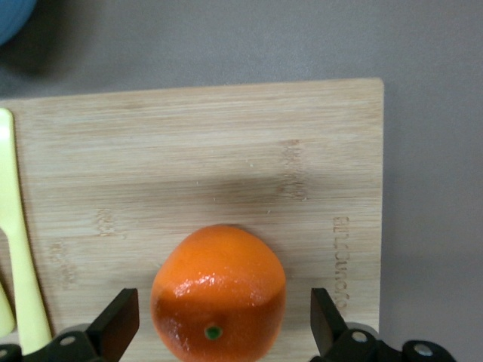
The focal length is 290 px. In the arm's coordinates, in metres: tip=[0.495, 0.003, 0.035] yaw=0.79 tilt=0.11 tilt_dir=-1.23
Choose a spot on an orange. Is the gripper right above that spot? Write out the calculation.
Orange: pixel (219, 290)
Going straight down, the gripper lands at: (225, 294)
Error right in the picture ≈ 0.000 m
Error up in the picture ≈ 0.016 m
Picture right, in the arm's axes = (cos(yaw), sin(yaw)) = (cos(0.79), sin(0.79)) = (0.704, 0.710)
Picture up, in the arm's axes = (-sin(yaw), cos(yaw)) = (-0.710, 0.704)
Move = error right · picture right + error up · picture up = 0.000 · (0.704, 0.710) + 0.016 · (-0.710, 0.704) = (-0.011, 0.011) m
New position = tip + move = (0.495, 0.003) + (-0.011, 0.011) = (0.484, 0.014) m
Length of the move = √((-0.011)² + 0.011²) = 0.016 m
Lined up (within 0.02 m)? 0.016 < 0.02, so yes
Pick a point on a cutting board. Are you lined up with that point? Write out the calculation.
Cutting board: pixel (126, 173)
Going straight down, the gripper lands at: (225, 294)
Error right in the picture ≈ -0.063 m
Error up in the picture ≈ 0.065 m
Picture right, in the arm's axes = (cos(yaw), sin(yaw)) = (cos(0.79), sin(0.79)) = (0.704, 0.710)
Picture up, in the arm's axes = (-sin(yaw), cos(yaw)) = (-0.710, 0.704)
Move = error right · picture right + error up · picture up = -0.063 · (0.704, 0.710) + 0.065 · (-0.710, 0.704) = (-0.091, 0.001) m
New position = tip + move = (0.495, 0.003) + (-0.091, 0.001) = (0.404, 0.004) m
Length of the move = √((-0.091)² + 0.001²) = 0.091 m
Lined up (within 0.02 m)? 0.091 ≥ 0.02, so no
